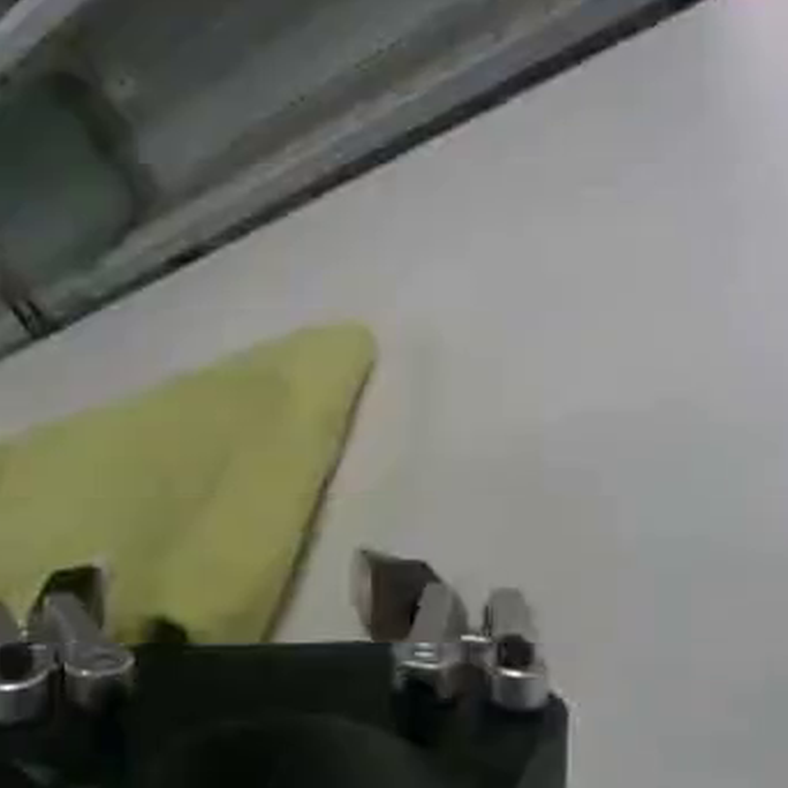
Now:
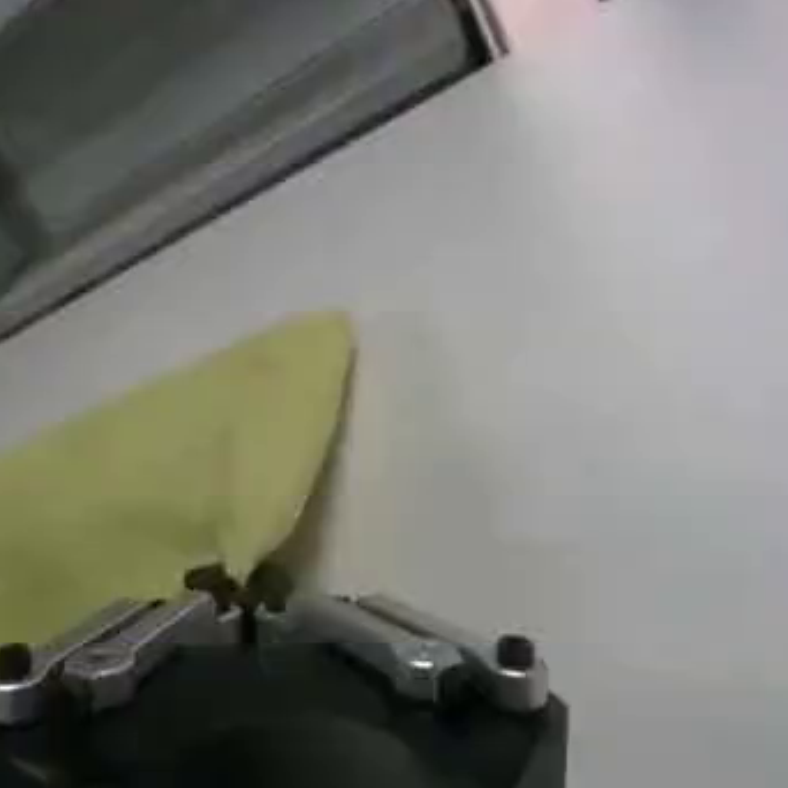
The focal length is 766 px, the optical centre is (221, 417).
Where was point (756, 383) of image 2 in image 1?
out of view
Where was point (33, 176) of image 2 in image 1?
[147, 128]
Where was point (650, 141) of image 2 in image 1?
out of view
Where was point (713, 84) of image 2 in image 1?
out of view
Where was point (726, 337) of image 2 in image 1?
out of view
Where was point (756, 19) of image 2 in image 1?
out of view
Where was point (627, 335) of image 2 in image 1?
out of view
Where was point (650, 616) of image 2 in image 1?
out of view
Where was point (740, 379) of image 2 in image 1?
out of view
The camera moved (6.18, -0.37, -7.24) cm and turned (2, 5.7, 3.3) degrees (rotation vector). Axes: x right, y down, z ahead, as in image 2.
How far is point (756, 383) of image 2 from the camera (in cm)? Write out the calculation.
Match in image 1: out of view, so can't triangulate
Estimated depth: about 19.2 cm
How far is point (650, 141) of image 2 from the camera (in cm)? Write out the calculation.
Match in image 1: out of view, so can't triangulate
Estimated depth: about 31.9 cm
